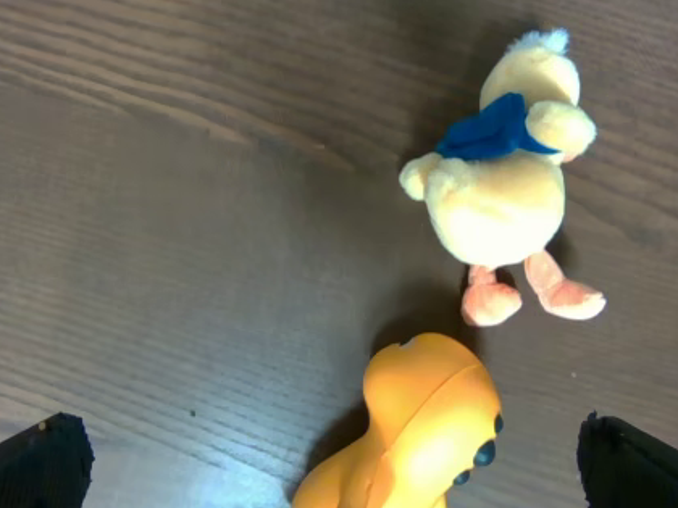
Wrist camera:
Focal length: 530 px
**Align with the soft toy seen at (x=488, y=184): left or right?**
right

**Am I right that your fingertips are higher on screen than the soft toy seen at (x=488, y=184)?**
no

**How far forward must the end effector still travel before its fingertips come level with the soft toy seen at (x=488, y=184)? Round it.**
6in

